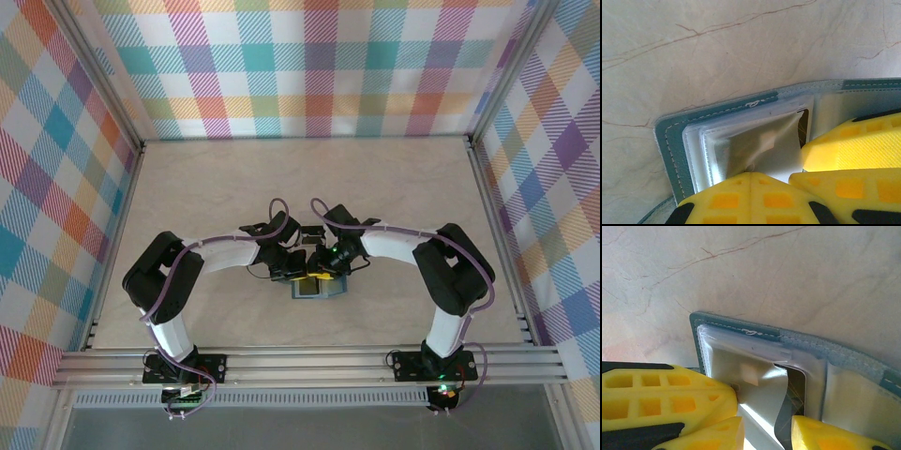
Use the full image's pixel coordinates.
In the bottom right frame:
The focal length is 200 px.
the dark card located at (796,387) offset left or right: Right: 0.5 in
